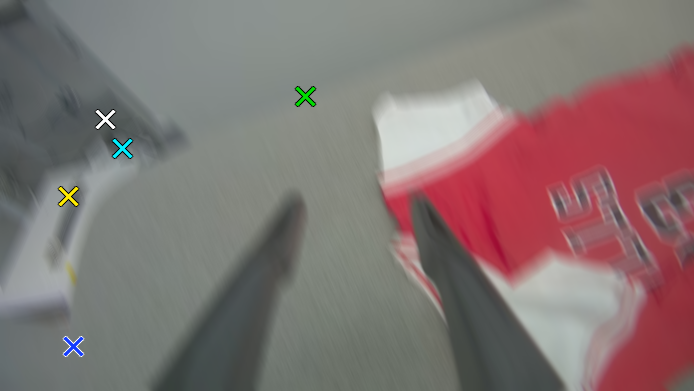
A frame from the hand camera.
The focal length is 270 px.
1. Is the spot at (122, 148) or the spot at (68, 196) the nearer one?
the spot at (68, 196)
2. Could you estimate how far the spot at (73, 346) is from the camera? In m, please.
~0.25 meters
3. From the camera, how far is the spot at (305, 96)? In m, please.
~0.61 meters
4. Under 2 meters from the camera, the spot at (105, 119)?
yes
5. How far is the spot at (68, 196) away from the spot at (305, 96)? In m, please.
~0.62 meters
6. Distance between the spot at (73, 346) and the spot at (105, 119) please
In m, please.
~1.16 meters
